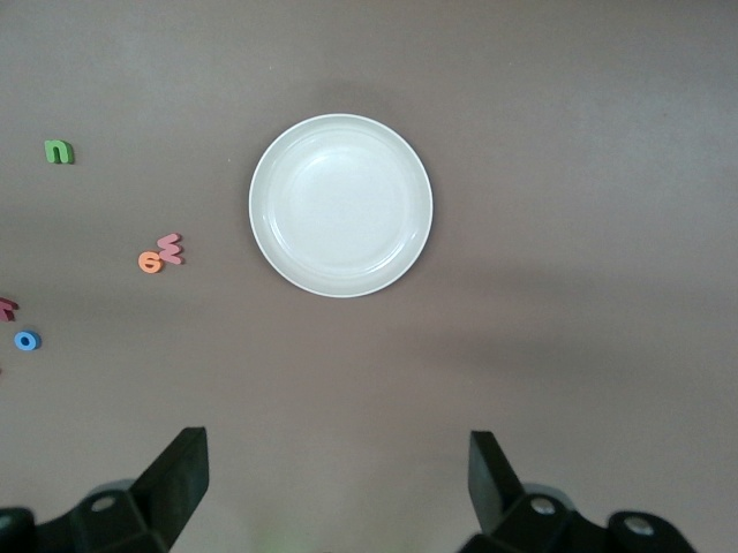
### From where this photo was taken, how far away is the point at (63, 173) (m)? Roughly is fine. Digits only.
0.50

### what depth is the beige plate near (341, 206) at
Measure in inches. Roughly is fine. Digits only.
20

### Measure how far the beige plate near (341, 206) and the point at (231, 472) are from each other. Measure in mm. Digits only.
386

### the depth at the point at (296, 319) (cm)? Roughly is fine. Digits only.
54

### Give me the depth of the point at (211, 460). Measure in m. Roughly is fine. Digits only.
0.59

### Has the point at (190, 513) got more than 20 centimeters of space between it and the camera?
no

